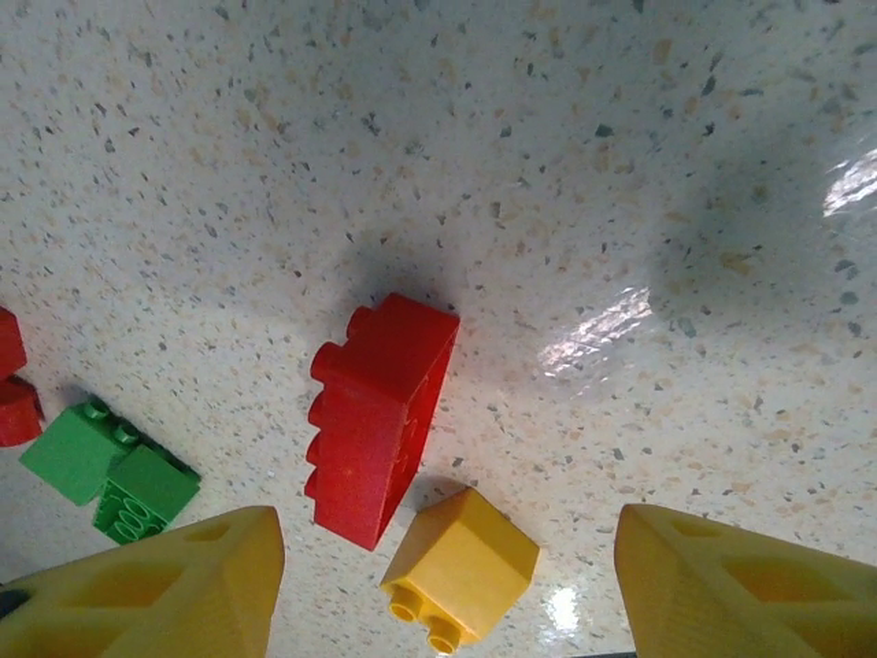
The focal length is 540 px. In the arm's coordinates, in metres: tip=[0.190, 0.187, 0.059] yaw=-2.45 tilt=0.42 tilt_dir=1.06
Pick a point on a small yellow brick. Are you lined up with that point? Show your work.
Small yellow brick: pixel (461, 568)
Where the gripper would land: (526, 367)
Offset right in the image ≈ -0.010 m
Offset up in the image ≈ -0.065 m
Image right, in the arm's axes = (cos(yaw), sin(yaw)) = (cos(-2.45), sin(-2.45)) = (-0.770, -0.638)
Image up, in the arm's axes = (-sin(yaw), cos(yaw)) = (0.638, -0.770)
Move = offset right * image right + offset up * image up = -0.010 * (-0.770, -0.638) + (-0.065) * (0.638, -0.770) = (-0.034, 0.056) m
Goal = tip + move = (0.190, 0.187) + (-0.034, 0.056) = (0.156, 0.243) m
Distance to move = sqrt((-0.034)^2 + 0.056^2) = 0.066 m
Lined up (within 0.02 m)? 0.066 >= 0.02, so no
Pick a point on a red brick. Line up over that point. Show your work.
Red brick: pixel (378, 425)
Where the gripper would land: (526, 367)
Offset right in the image ≈ -0.024 m
Offset up in the image ≈ 0.001 m
Image right, in the arm's axes = (cos(yaw), sin(yaw)) = (cos(-2.45), sin(-2.45)) = (-0.770, -0.638)
Image up, in the arm's axes = (-sin(yaw), cos(yaw)) = (0.638, -0.770)
Move = offset right * image right + offset up * image up = -0.024 * (-0.770, -0.638) + 0.001 * (0.638, -0.770) = (0.019, 0.015) m
Goal = tip + move = (0.190, 0.187) + (0.019, 0.015) = (0.209, 0.202) m
Distance to move = sqrt(0.019^2 + 0.015^2) = 0.024 m
Lined up already (within 0.02 m)? 0.024 >= 0.02, so no
